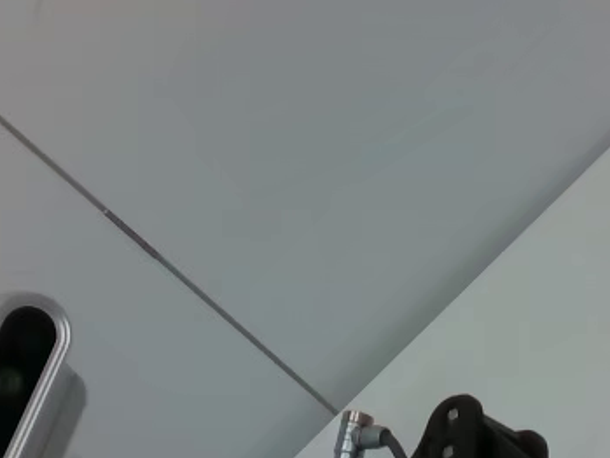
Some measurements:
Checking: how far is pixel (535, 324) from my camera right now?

The camera is 64.1 centimetres from pixel (535, 324).

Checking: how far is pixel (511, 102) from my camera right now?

The camera is 68.8 centimetres from pixel (511, 102).

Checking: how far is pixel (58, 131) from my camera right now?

The camera is 63.2 centimetres from pixel (58, 131).

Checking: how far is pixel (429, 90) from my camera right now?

The camera is 67.3 centimetres from pixel (429, 90).

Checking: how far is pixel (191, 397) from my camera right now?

The camera is 70.3 centimetres from pixel (191, 397).

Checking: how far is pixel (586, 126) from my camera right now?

The camera is 70.6 centimetres from pixel (586, 126).

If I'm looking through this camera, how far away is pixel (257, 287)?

69.1 centimetres.

